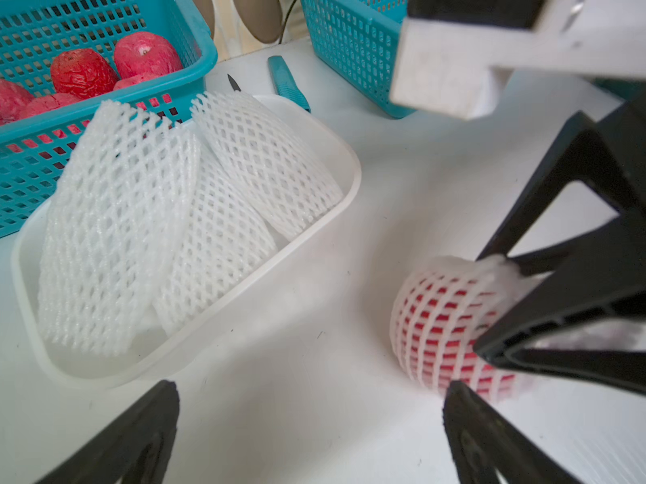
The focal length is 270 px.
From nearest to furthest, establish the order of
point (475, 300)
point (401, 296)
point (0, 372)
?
point (475, 300) → point (401, 296) → point (0, 372)

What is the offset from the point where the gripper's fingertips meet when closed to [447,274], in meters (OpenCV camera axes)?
(0.075, -0.033, 0.064)

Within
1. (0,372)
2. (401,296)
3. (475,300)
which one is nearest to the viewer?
(475,300)

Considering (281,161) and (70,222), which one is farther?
(281,161)

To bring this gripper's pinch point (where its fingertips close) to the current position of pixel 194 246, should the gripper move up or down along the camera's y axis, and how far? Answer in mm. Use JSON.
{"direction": "up", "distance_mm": 47}

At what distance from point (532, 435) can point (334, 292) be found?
0.513 feet

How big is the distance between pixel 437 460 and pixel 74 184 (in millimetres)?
272

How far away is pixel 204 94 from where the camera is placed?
217 millimetres

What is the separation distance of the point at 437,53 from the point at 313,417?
201 millimetres

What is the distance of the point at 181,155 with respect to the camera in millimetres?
175

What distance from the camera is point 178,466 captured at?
173 millimetres

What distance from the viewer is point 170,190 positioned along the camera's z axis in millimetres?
171

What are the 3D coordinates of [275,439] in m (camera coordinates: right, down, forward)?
(-0.032, 0.124, 0.180)

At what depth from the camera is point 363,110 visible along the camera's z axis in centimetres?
34.4

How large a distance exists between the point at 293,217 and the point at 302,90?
24.4 centimetres

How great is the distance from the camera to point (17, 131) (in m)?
0.177

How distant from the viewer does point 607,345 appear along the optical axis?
0.368 feet

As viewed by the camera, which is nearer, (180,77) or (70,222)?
(70,222)

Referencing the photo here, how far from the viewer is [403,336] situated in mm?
168

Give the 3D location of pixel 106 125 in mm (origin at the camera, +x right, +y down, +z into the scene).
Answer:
(-131, -66, 157)

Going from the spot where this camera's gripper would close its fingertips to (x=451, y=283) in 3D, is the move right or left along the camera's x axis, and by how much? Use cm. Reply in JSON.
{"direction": "right", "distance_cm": 7.5}

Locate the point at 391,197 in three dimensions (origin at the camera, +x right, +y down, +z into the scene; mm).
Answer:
(68, -43, 277)

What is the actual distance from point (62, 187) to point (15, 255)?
0.076 meters

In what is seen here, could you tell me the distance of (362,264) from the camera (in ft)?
0.788

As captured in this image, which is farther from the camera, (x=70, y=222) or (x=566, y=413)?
(x=566, y=413)

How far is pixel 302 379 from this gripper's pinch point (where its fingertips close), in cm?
11.2

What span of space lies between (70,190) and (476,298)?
232mm
